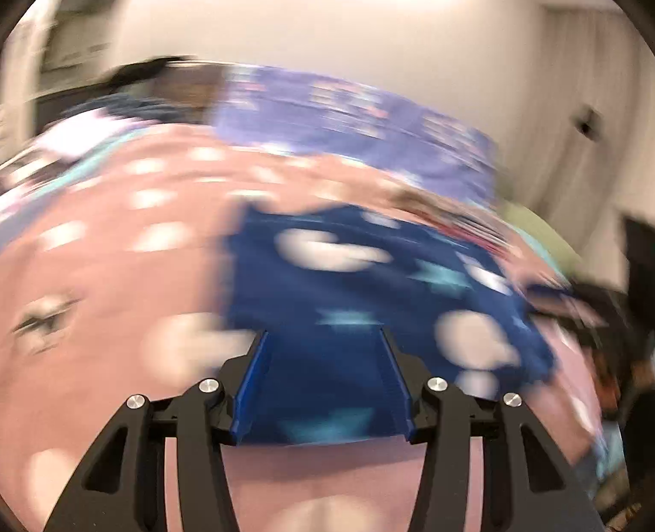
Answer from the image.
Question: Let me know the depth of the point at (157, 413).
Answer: It's about 6.0 centimeters away.

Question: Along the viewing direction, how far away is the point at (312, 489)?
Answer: It's roughly 11.4 centimeters from the lens.

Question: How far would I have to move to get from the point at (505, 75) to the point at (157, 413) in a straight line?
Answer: 202.2 centimeters

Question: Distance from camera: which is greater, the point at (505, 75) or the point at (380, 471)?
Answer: The point at (505, 75) is the more distant one.

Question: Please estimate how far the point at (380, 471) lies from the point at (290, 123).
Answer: Straight line: 120.9 centimeters.

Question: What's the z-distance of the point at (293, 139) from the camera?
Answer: Maybe 105.7 centimeters.

